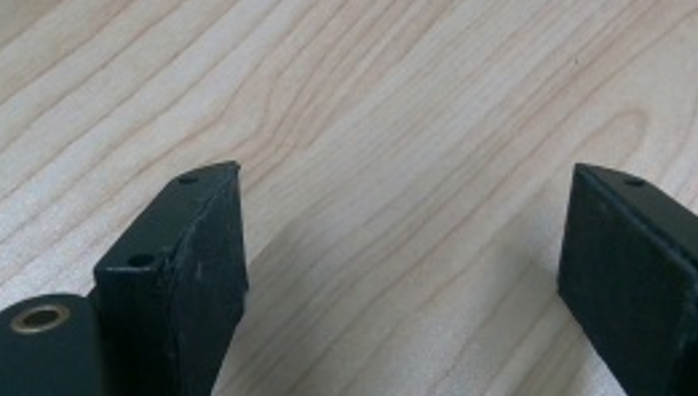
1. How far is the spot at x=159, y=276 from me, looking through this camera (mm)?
67 millimetres
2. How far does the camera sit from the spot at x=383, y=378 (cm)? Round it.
10 centimetres
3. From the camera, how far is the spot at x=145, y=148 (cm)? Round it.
12 centimetres
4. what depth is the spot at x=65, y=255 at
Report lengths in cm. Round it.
11 centimetres
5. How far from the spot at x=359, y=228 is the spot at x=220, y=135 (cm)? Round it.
4 centimetres
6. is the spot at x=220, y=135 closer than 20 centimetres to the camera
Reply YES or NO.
YES
